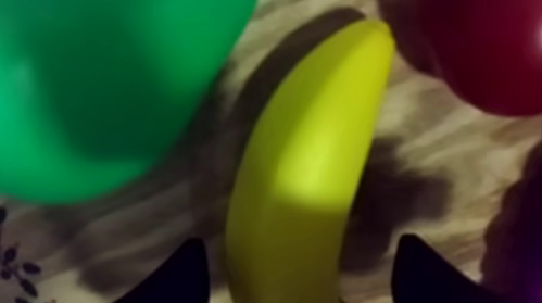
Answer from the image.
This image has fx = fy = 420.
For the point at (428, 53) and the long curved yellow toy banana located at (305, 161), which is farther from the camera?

the point at (428, 53)

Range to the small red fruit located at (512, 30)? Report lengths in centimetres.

7.6 centimeters

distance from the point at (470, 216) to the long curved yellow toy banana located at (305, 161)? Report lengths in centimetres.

9.0 centimeters

